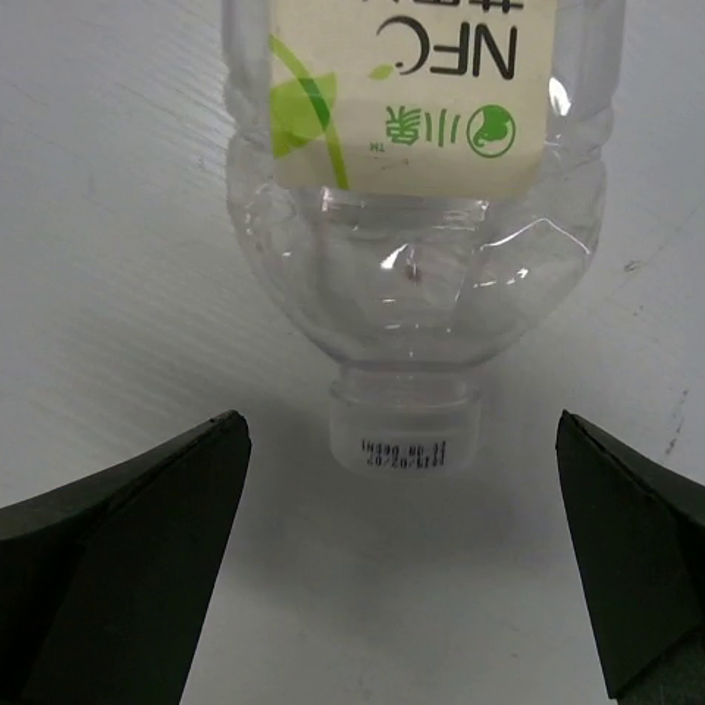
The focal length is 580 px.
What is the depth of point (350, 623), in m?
0.21
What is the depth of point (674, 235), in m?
0.19
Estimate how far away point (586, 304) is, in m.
0.20
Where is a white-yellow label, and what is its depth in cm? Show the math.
Position in the image: (401, 96)
Opposite edges: (270, 99), (547, 99)
Apparent size = 547 - 270 = 277 px
Actual size ~ 5.0 cm
Distance = focal length * actual size / apparent size = 580 * 5.0 / 277 = 10.5 cm
